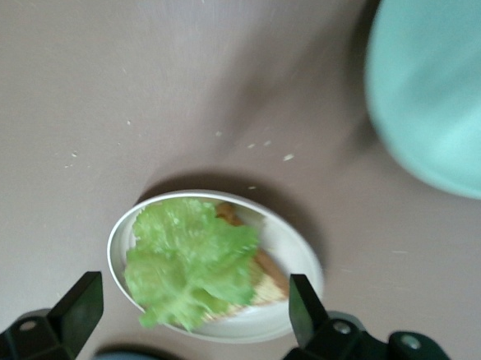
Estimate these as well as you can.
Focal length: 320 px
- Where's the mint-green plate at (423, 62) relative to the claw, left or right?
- Right.
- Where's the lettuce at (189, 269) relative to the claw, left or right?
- Left.
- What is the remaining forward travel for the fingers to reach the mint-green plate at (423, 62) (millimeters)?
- Approximately 39mm.
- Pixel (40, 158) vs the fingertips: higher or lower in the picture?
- Higher.
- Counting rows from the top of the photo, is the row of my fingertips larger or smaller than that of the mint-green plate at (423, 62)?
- Larger.
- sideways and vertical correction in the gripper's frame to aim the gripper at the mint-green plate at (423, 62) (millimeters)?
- 135mm to the right / 118mm up.
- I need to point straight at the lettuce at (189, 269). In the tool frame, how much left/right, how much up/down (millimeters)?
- 16mm to the left / 52mm down.
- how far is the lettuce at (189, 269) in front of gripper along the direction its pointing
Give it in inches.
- Approximately 4.9in.
